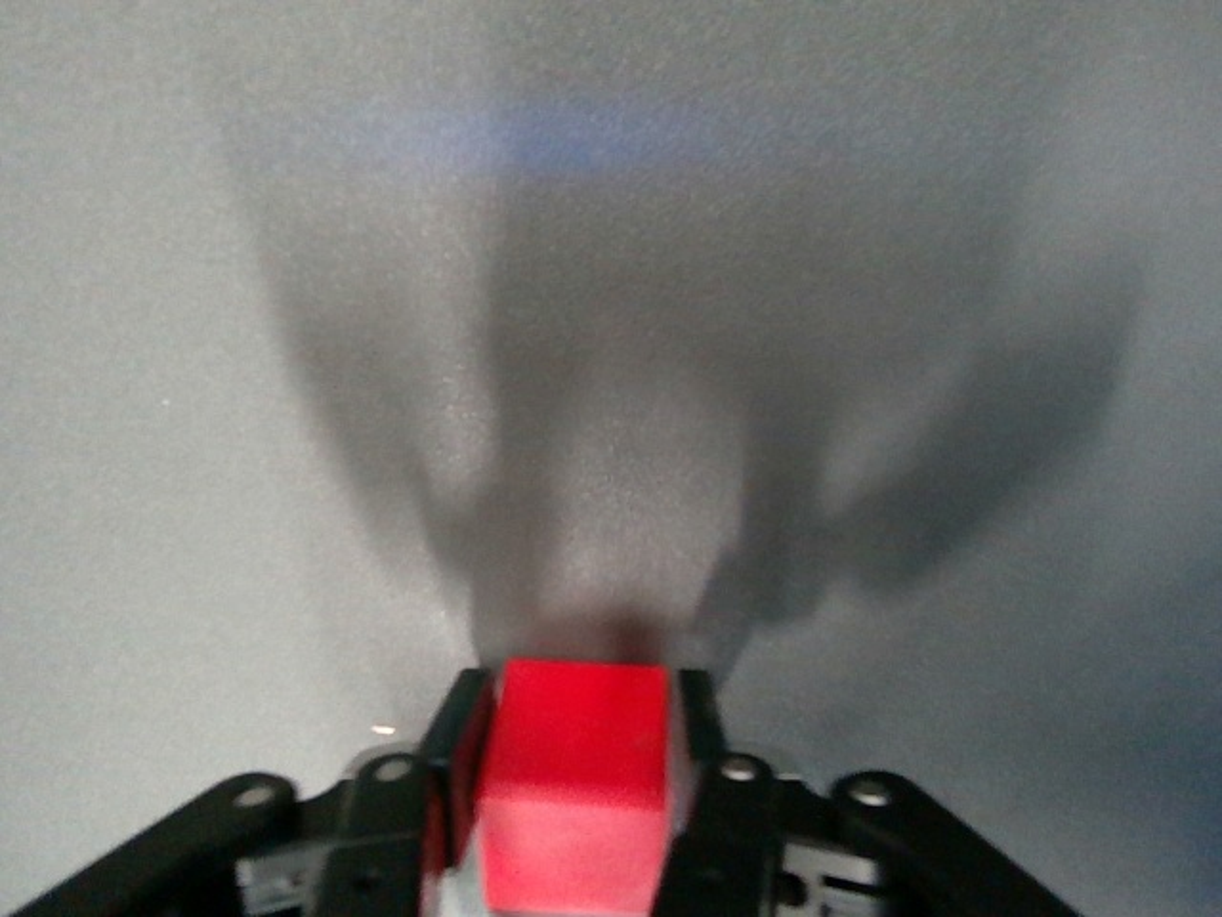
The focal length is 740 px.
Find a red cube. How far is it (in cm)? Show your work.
Position in the image: (573, 767)
Endpoints: (478, 788), (669, 788)
Span in pixels = 669 - 478 = 191 px
True span: about 3.4 cm
Depth = focal length * true span / span in pixels = 740 * 3.4 / 191 = 13.2 cm
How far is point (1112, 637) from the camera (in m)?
0.150
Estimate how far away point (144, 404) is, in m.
0.128
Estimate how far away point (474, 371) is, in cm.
12.4
